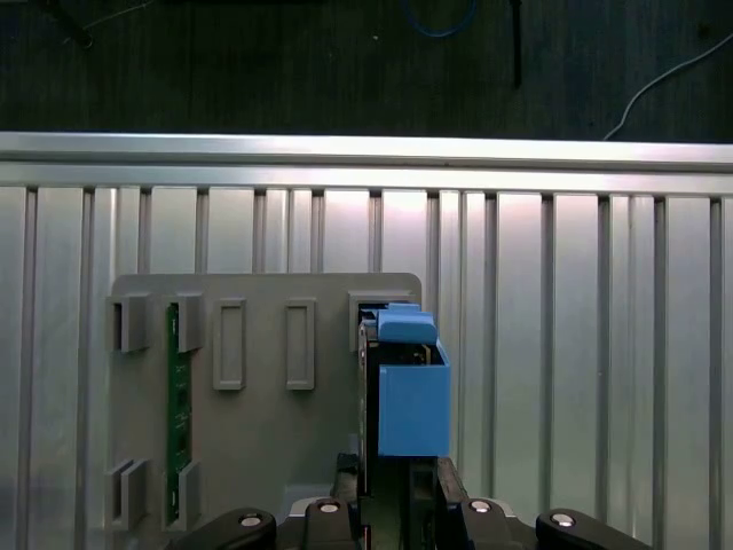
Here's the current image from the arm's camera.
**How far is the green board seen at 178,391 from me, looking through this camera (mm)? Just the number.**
282

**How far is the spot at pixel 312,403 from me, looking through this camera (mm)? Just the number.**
299

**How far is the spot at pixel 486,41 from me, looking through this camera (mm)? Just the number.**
1138

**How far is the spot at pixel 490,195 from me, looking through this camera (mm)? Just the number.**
314

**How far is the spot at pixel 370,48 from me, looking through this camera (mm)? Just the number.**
1131

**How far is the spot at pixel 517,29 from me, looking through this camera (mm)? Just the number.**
1102

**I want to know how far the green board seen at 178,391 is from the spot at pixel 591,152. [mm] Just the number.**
316

